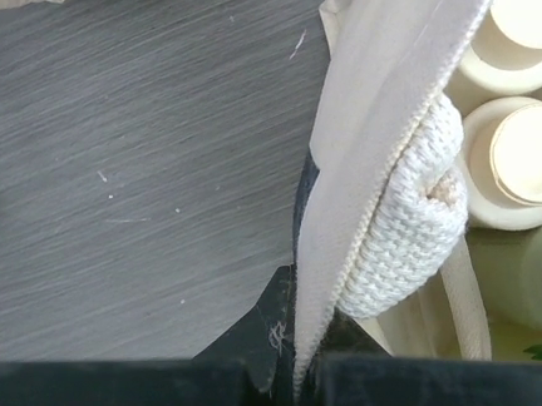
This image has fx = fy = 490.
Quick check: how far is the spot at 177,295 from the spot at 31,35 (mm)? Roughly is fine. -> About 240 mm.
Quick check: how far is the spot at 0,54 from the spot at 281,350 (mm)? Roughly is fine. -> About 422 mm.
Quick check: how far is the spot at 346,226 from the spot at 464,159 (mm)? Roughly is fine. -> About 181 mm.
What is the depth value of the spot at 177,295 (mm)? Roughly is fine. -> Somewhere near 396 mm.
